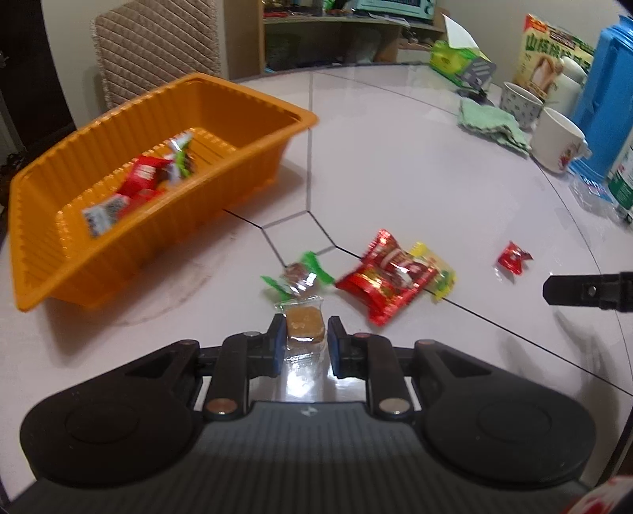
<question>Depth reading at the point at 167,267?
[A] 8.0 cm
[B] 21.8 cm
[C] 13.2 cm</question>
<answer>B</answer>
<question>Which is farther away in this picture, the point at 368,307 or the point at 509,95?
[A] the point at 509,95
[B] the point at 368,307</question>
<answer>A</answer>
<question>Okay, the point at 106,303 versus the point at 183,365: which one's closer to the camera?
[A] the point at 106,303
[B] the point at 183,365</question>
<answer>B</answer>
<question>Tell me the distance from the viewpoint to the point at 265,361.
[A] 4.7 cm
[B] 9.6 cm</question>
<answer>B</answer>
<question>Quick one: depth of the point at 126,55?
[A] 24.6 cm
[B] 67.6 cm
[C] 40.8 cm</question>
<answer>B</answer>
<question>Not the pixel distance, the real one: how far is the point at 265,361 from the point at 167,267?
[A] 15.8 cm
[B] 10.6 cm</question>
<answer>A</answer>
